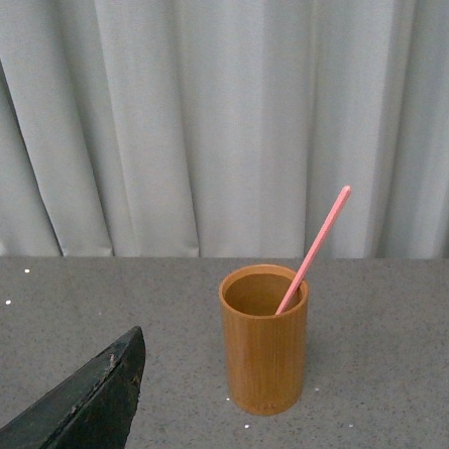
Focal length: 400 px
Length of the bamboo holder at (x=263, y=353) in m? Round it.
=> Approximately 0.15 m
Does the bamboo holder at (x=263, y=353) stretch wider than 0.04 m? Yes or no?
=> Yes
how far apart the pink chopstick at (x=314, y=247) and the bamboo holder at (x=263, y=353)
I need it in m. Round it.
=> Approximately 0.11 m
